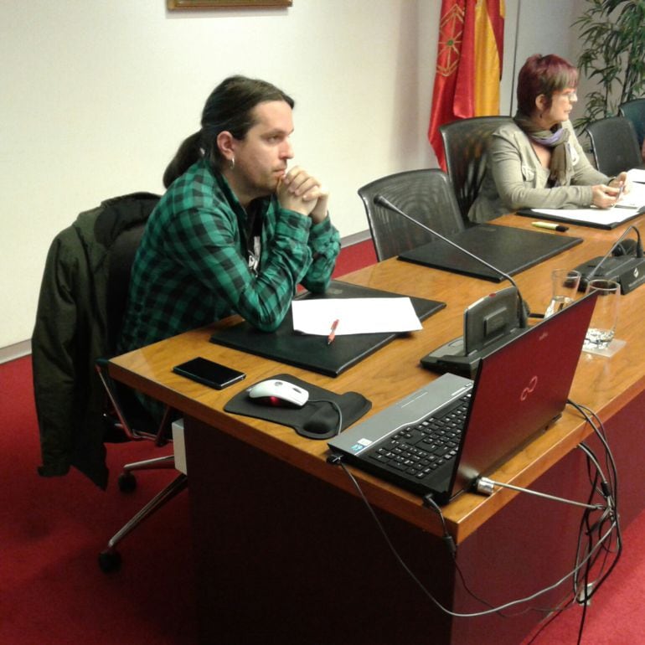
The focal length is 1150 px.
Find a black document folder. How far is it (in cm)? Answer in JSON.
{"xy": [317, 345], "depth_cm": 243.0}
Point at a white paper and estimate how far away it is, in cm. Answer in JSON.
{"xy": [353, 315], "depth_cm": 257.4}
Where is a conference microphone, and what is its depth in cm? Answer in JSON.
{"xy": [477, 315], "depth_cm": 226.7}
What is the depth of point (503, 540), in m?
2.240
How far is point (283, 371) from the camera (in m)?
2.333
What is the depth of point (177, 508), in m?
3.089
